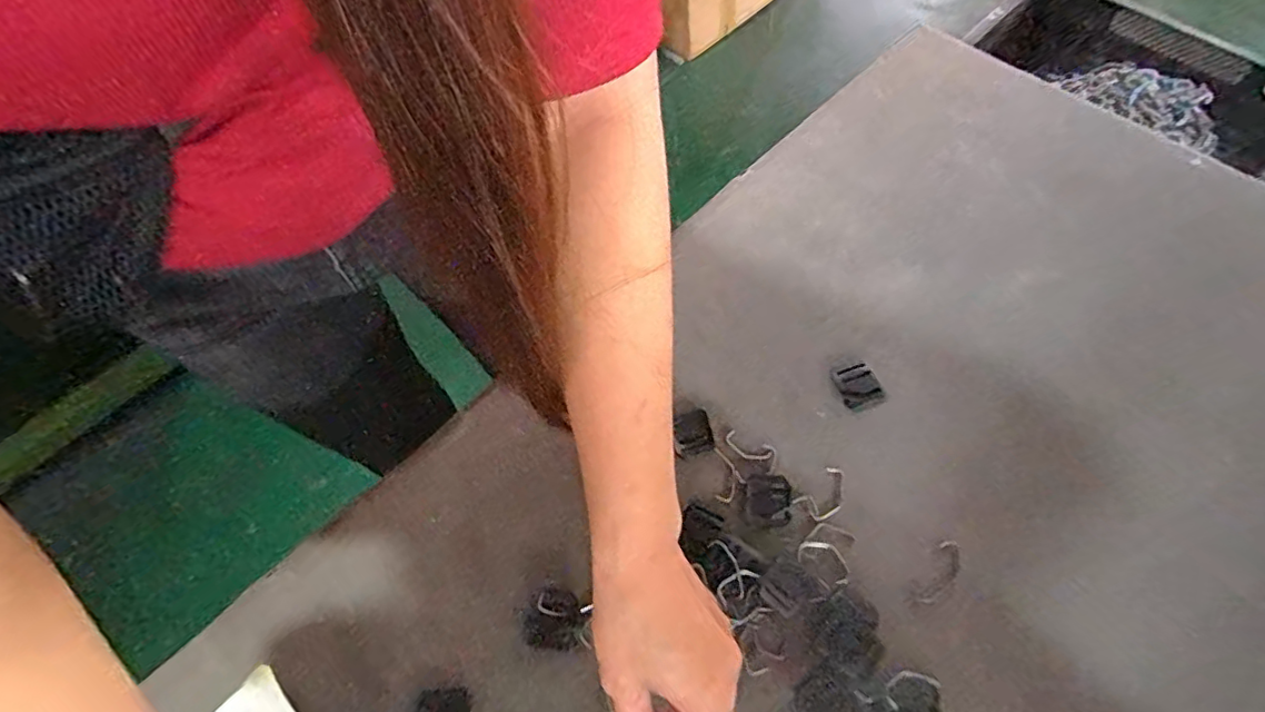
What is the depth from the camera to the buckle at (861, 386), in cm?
44.9
